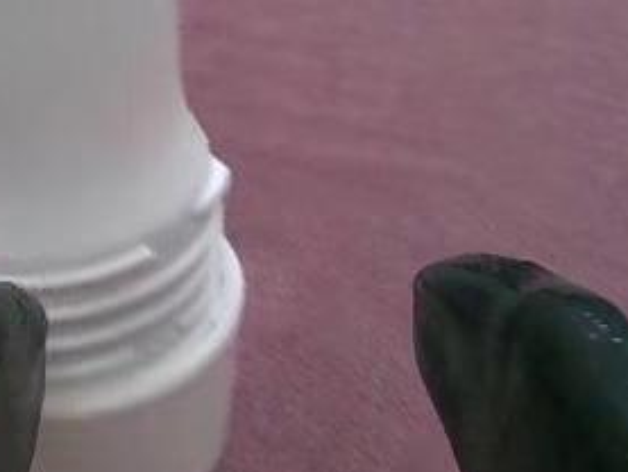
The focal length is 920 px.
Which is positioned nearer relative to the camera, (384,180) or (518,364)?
(518,364)

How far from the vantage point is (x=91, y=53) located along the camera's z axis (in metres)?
0.114

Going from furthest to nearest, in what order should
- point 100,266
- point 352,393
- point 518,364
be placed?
point 352,393, point 100,266, point 518,364

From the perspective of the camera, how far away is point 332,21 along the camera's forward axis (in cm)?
35.4

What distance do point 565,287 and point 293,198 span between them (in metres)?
0.169

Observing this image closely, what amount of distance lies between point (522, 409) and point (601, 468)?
0.041 feet

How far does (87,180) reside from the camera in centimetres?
12.2

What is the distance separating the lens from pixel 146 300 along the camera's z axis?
0.433 ft

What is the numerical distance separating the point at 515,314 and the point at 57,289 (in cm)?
6.5

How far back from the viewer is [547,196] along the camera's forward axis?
0.264m

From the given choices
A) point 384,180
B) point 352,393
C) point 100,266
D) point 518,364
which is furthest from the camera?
point 384,180

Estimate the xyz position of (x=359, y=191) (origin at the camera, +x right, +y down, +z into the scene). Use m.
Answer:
(0.012, -0.012, 0.258)

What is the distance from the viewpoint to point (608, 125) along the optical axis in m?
0.300

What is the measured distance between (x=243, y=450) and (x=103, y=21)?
0.095 metres

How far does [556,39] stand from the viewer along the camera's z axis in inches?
13.94

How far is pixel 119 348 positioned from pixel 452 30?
25.1 cm

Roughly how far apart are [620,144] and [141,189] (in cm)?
20.0

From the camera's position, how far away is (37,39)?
10.9 centimetres

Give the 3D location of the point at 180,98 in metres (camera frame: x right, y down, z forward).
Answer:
(-0.020, -0.020, 0.134)

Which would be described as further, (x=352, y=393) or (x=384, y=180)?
(x=384, y=180)

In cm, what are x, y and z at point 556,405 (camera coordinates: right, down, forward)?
(1.9, 1.3, 7.5)

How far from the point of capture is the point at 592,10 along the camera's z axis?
1.243 ft

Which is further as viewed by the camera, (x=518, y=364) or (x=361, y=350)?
(x=361, y=350)
